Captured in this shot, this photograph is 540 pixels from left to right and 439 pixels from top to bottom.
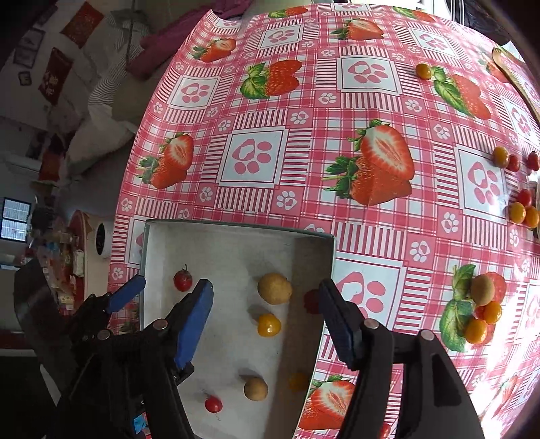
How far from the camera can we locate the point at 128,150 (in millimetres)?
1194

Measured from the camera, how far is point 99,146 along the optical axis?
3.524 ft

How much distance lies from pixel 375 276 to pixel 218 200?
0.572 ft

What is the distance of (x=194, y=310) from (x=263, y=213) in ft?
0.42

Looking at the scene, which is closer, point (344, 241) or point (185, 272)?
point (344, 241)

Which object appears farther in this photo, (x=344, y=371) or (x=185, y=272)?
(x=185, y=272)

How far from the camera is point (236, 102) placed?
0.773 ft

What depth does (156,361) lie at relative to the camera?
0.05 m

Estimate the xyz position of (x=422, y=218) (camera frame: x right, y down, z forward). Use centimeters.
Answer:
(13.4, -1.0, 13.9)

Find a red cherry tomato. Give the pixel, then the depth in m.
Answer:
(182, 280), 0.203 m

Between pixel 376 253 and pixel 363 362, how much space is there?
113mm

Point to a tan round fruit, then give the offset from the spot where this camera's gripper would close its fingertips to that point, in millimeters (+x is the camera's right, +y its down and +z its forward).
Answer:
(274, 288), offset (7, 8, 29)

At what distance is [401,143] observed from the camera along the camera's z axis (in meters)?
0.15

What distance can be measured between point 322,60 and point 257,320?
1.029ft

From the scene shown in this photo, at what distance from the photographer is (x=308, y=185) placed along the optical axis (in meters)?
0.18

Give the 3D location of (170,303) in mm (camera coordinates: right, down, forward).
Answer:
(-118, 92, 231)

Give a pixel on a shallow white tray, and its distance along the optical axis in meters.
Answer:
(236, 228), 0.182 meters

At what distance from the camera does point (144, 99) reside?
649 millimetres

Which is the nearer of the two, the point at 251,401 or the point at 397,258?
the point at 397,258

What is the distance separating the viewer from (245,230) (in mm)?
192
